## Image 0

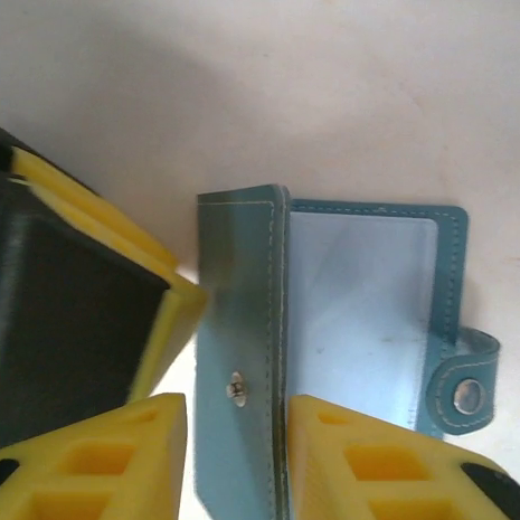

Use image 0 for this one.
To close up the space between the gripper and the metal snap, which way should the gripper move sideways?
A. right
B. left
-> A.
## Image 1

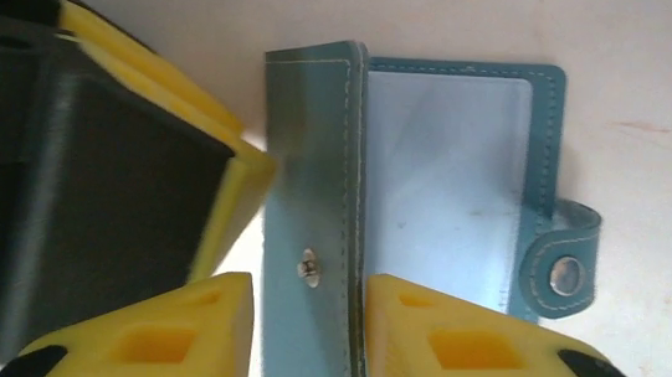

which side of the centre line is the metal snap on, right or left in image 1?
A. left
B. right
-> B.
